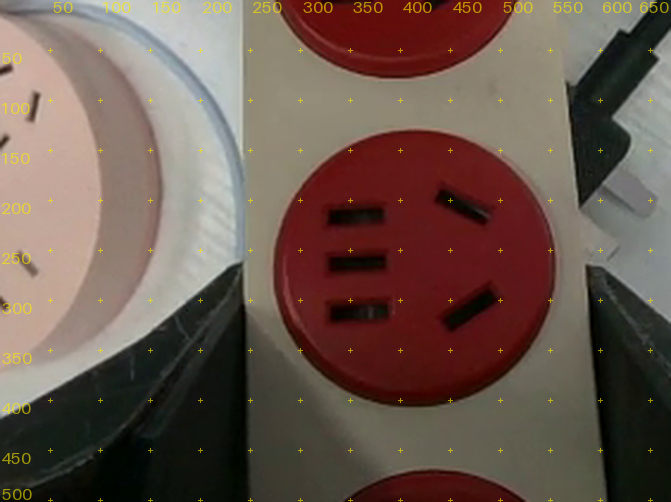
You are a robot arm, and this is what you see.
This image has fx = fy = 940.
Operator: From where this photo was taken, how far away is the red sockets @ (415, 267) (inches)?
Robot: 4.7
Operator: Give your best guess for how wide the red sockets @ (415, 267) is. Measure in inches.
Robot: 1.4
